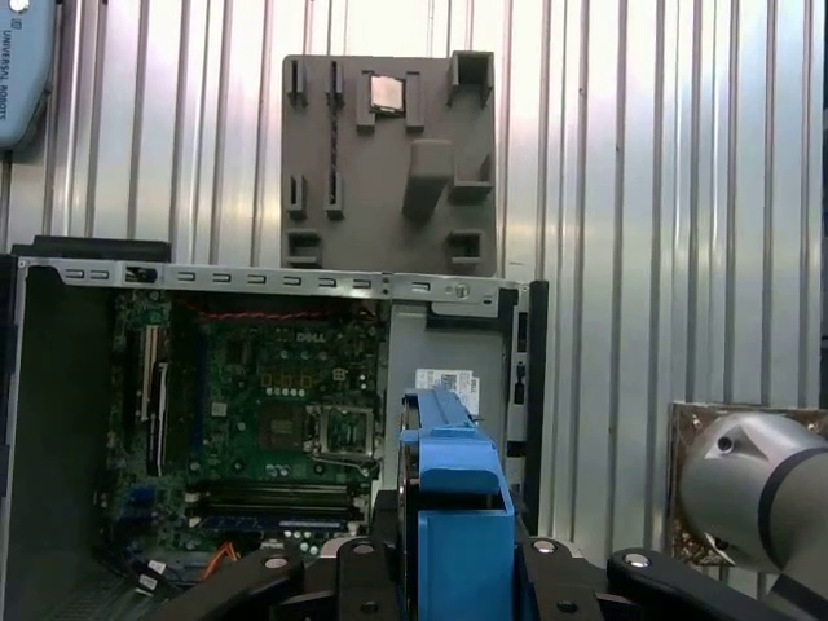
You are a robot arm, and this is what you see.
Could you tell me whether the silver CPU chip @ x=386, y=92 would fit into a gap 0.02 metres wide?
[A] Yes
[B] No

B

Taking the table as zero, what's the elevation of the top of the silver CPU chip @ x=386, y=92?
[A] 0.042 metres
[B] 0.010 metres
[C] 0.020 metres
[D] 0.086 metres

C

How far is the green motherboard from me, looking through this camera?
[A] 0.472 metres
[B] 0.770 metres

A

